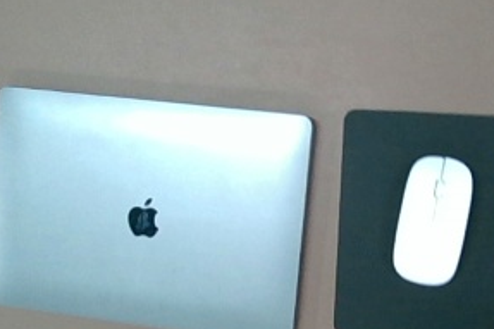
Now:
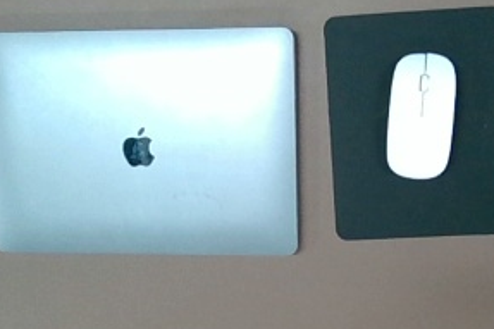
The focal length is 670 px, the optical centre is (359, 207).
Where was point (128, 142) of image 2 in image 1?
[134, 210]
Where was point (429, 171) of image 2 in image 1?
[436, 277]
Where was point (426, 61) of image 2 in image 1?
[443, 165]
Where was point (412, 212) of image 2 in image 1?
[413, 316]
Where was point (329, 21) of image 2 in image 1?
[350, 113]
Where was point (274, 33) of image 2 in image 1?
[293, 119]
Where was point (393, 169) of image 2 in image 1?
[398, 271]
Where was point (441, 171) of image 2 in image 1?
[448, 278]
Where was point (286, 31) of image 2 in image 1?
[305, 119]
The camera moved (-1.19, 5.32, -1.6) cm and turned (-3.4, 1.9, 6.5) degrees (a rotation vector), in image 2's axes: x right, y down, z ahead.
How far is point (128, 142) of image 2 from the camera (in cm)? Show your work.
Same point in image 1: (134, 210)
Lens distortion: small
Without the rotation = (134, 210) rotated by (3.4, -1.9, -6.5) degrees = (108, 197)
Disparity in y = 197 − 142 = 55 px
Pixels from centre = 197 − 207 = -10 px
Depth = (focal length × move down − pixels from centre × move ahead) ÷ disparity = (670 × 5.32 − (-10) × (-1.6)) ÷ 55 = (3564.4 − 16) ÷ 55 = 3548.4 ÷ 55 = 64.5 cm
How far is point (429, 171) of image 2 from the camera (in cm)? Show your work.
Same point in image 1: (436, 277)
Lens distortion: small
Without the rotation = (436, 277) rotated by (3.4, -1.9, -6.5) degrees = (418, 229)
Disparity in y = 229 − 171 = 58 px
Pixels from centre = 229 − 207 = 22 px
Depth = (focal length × move down − pixels from centre × move ahead) ÷ disparity = (670 × 5.32 − 22 × (-1.6)) ÷ 58 = (3564.4 − (-35.2)) ÷ 58 = 3599.6 ÷ 58 = 62.1 cm
